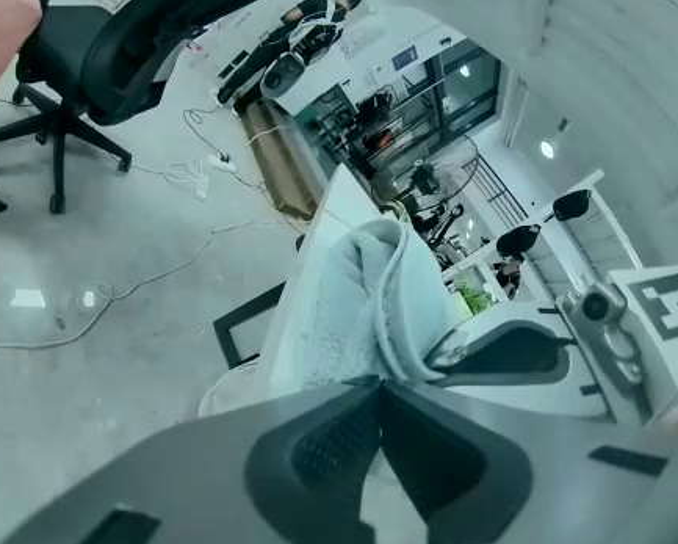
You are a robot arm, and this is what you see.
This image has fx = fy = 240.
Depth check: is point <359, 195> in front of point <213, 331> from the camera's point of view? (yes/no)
Yes.
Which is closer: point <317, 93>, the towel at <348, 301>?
The towel at <348, 301>.
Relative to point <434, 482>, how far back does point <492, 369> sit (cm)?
6.8 cm.
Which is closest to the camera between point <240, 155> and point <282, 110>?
Point <240, 155>.
